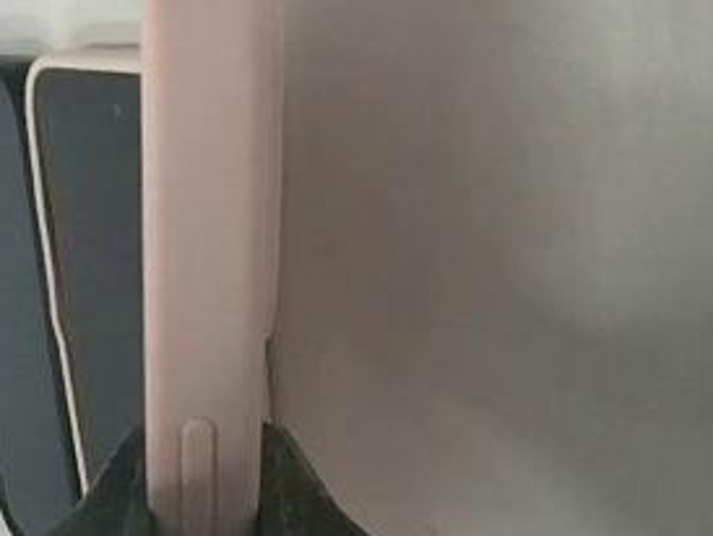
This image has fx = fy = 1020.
(1) closer to camera: the surface at (545, 167) or the surface at (391, 204)?
(A) the surface at (391, 204) (B) the surface at (545, 167)
Solution: B
(2) What depth would a depth sensor at the camera report for the surface at (386, 511)?
(A) 0.168 m (B) 0.236 m
Solution: A
(3) closest to cam between the surface at (167, 292) and the surface at (586, 339)?
(A) the surface at (167, 292) (B) the surface at (586, 339)
Solution: A
(4) distance from camera to the surface at (649, 14)?
(A) 0.069 m (B) 0.182 m (C) 0.112 m
Solution: C
